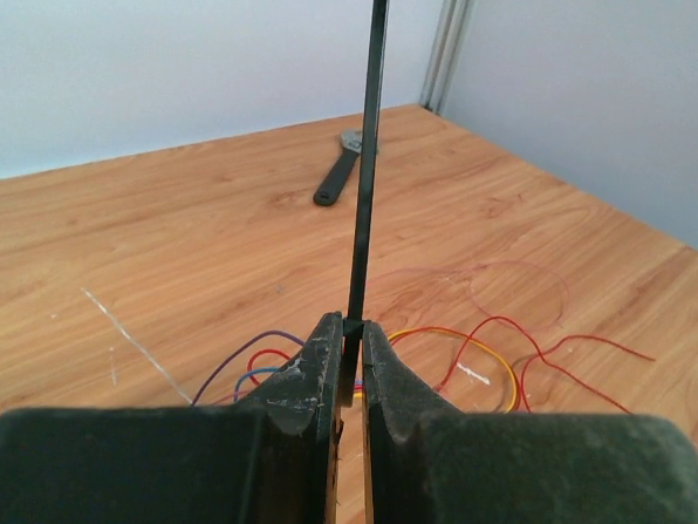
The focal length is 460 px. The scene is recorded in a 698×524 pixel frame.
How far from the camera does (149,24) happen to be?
0.466m

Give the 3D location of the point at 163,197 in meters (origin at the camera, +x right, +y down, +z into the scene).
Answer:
(-0.180, -0.062, 0.445)

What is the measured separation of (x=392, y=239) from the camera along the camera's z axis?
17.57 inches

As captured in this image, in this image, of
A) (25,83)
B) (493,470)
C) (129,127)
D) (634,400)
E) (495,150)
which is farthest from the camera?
(495,150)

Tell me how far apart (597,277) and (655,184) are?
8.89 inches

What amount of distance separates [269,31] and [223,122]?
0.123 meters

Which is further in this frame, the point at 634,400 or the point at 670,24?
the point at 670,24

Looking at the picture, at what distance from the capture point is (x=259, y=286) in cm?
36.7

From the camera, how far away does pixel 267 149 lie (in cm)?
55.7

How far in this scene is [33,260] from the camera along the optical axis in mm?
352

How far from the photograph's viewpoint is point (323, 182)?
1.648 feet

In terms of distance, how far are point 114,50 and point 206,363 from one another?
13.76 inches

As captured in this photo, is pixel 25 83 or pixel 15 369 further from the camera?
pixel 25 83

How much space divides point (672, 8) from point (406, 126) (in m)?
0.337

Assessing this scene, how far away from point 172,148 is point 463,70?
49.8 centimetres

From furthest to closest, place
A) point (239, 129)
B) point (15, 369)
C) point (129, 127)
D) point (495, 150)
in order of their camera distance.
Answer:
point (495, 150) → point (239, 129) → point (129, 127) → point (15, 369)

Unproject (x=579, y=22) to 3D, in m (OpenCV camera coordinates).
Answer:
(0.302, -0.313, 0.597)

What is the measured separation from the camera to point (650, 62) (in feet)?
1.792

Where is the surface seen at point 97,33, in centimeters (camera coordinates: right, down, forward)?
(-24.2, -22.0, 44.2)

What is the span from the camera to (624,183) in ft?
1.991

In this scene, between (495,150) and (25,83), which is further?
(495,150)

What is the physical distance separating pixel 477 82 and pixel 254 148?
1.343ft

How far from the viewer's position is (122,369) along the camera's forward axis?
0.948 ft
